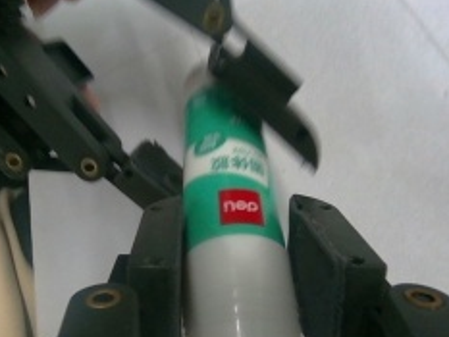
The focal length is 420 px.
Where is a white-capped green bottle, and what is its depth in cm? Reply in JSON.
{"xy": [241, 305], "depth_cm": 7.6}
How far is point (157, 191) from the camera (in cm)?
12.2
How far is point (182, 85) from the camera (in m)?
0.209
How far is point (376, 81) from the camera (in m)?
0.172
